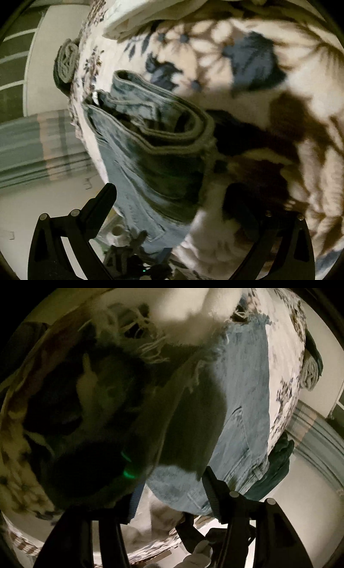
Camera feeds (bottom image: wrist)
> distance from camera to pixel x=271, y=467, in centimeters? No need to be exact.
Somewhere near 118 centimeters.
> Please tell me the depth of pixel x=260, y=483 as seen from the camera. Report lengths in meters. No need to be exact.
Its depth is about 1.22 meters.
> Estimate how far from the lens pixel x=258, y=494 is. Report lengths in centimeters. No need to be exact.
Looks like 123 centimeters.
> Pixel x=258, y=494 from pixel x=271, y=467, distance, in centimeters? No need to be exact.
The distance is about 36 centimeters.
